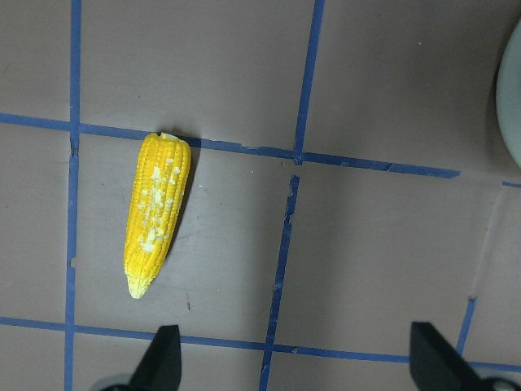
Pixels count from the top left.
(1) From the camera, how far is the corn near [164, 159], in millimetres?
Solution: 359 millimetres
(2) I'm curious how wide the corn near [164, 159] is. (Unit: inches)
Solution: 1.8 inches
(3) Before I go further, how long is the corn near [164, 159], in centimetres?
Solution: 17.7 centimetres
